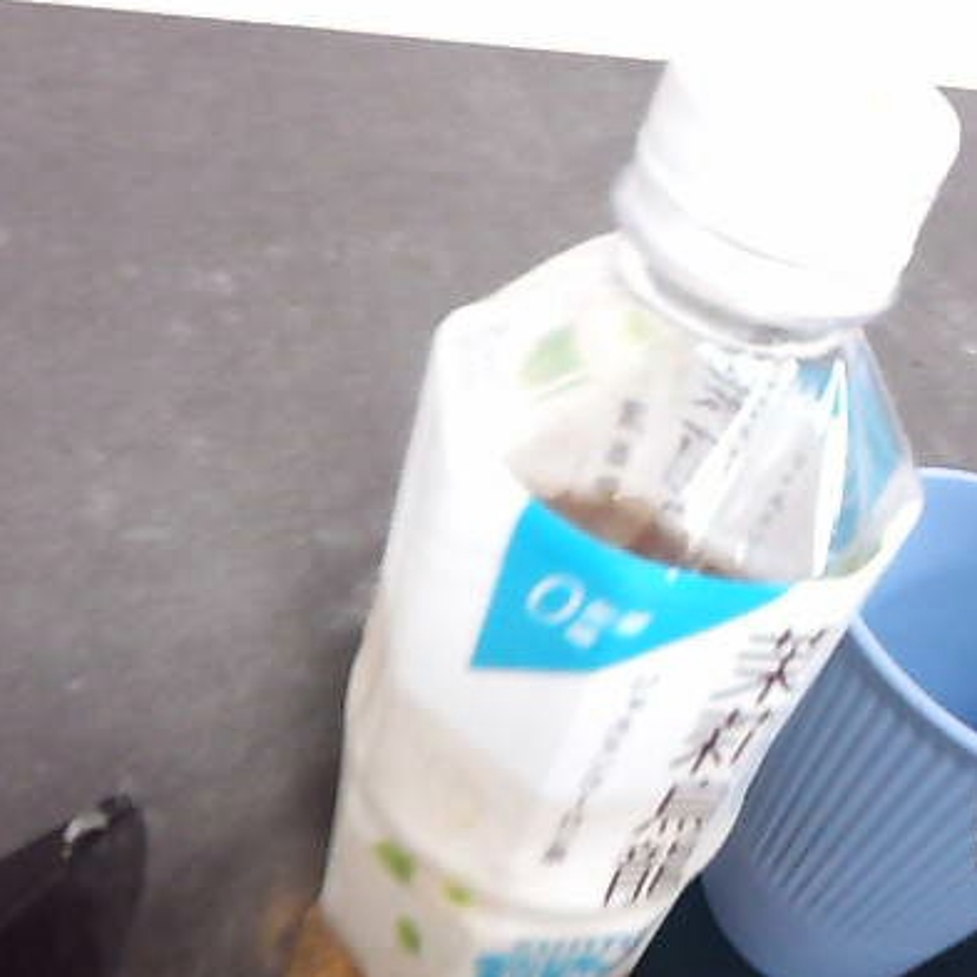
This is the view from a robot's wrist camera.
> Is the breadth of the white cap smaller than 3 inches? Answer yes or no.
Yes.
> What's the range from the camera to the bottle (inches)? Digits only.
5.0
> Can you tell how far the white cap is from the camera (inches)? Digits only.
4.4
